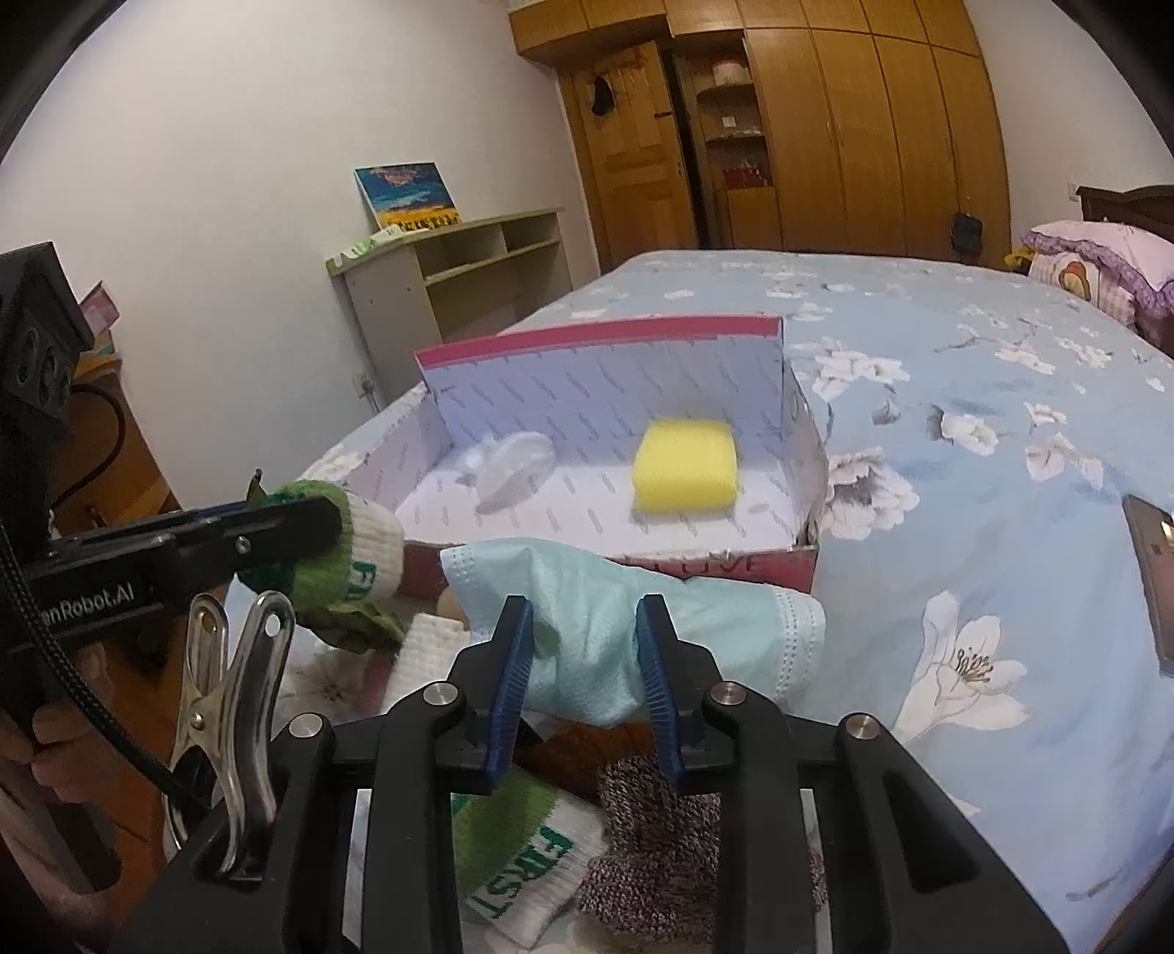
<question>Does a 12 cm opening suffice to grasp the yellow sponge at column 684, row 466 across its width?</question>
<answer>Yes.</answer>
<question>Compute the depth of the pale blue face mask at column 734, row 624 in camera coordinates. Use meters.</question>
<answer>Approximately 0.126 m.</answer>
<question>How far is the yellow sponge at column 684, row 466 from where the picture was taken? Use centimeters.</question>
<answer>Approximately 25.2 cm.</answer>
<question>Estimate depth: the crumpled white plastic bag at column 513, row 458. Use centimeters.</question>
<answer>Approximately 29.2 cm.</answer>
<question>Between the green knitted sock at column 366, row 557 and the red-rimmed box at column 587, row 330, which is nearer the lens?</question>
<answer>The green knitted sock.</answer>
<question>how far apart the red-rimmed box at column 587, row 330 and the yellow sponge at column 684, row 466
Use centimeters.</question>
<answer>Approximately 11.3 cm.</answer>
